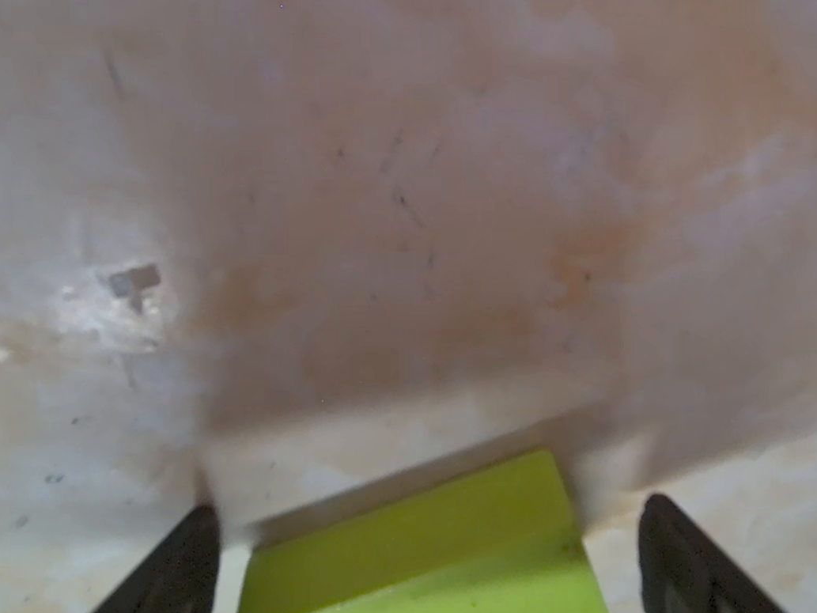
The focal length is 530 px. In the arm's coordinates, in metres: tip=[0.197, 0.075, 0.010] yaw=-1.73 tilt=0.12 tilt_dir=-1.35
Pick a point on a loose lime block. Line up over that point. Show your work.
Loose lime block: at (421, 602)
Going straight down, the gripper lands at: (421, 544)
Gap right in the image ≈ 0.000 m
Gap up in the image ≈ -0.006 m
Image right, in the arm's axes = (cos(yaw), sin(yaw)) = (cos(-1.73), sin(-1.73)) = (-0.159, -0.987)
Image up, in the arm's axes = (-sin(yaw), cos(yaw)) = (0.987, -0.159)
Move = gap right × image right + gap up × image up = 0.000 × (-0.159, -0.987) + (-0.006) × (0.987, -0.159) = (-0.006, 0.001) m
Goal = tip + move = (0.197, 0.075) + (-0.006, 0.001) = (0.191, 0.076) m
Length of the move = √((-0.006)² + 0.001²) = 0.006 m
Already lined up (within 0.02 m)? 0.006 < 0.02, so yes
